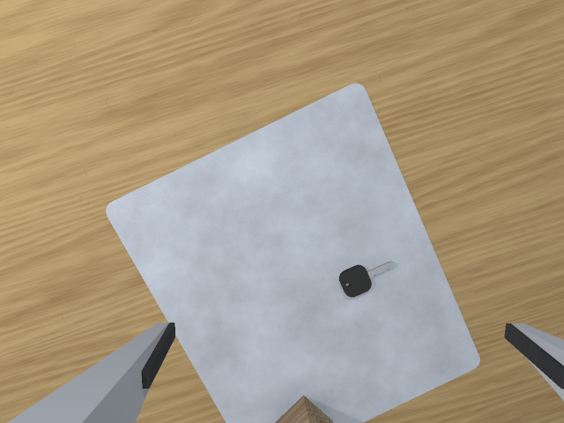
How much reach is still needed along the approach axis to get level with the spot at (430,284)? Approximately 25.7cm
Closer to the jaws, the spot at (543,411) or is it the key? The key
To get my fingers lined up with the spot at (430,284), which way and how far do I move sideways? Right 12.6cm
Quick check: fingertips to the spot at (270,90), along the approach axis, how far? Approximately 25.2cm
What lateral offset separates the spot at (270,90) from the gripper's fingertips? Left 2.6cm
